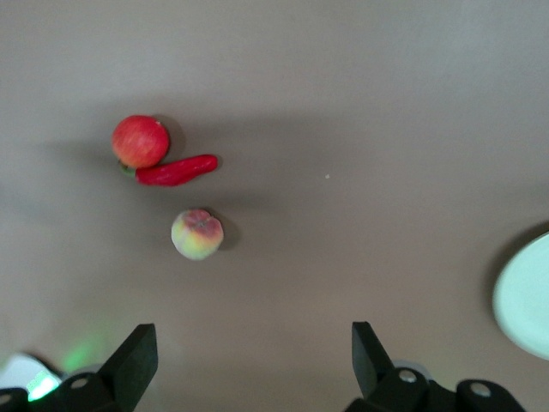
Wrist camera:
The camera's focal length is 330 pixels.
claw alignment to the red fruit at pixel (140, 137): left: 185 millimetres / up: 123 millimetres
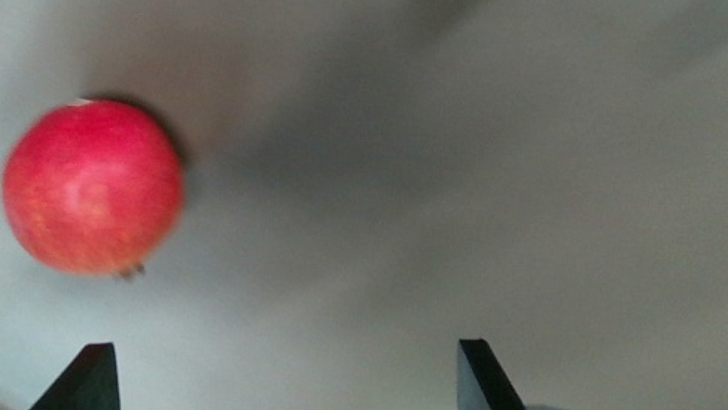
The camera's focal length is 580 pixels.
claw alignment to the red fruit: left: 86 millimetres / up: 32 millimetres
